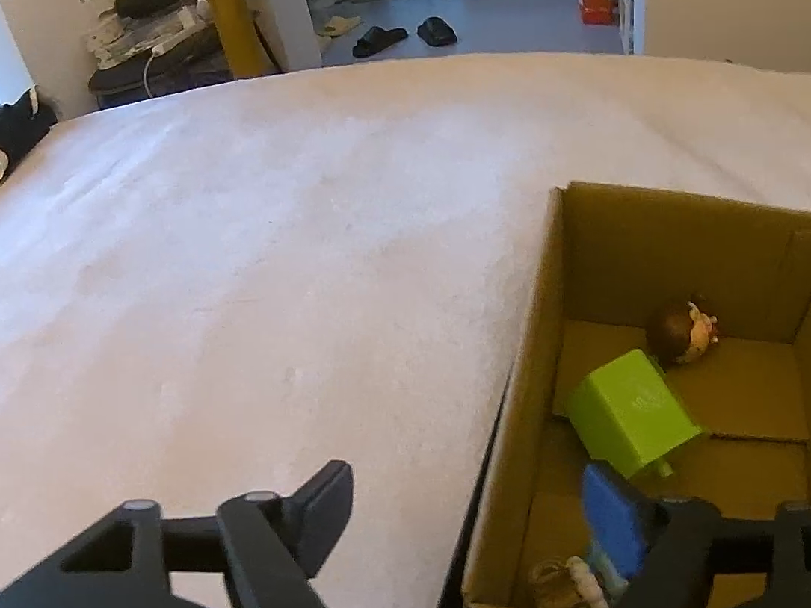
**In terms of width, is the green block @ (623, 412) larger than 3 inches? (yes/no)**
no

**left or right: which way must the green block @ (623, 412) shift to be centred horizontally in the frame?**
left

